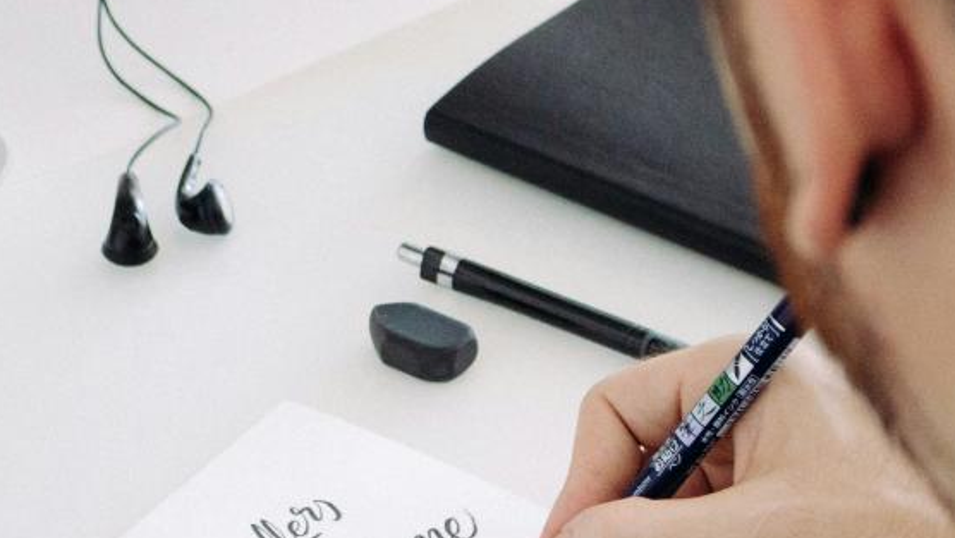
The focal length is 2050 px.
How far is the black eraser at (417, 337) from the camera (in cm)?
85.5
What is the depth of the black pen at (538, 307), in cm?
88.4
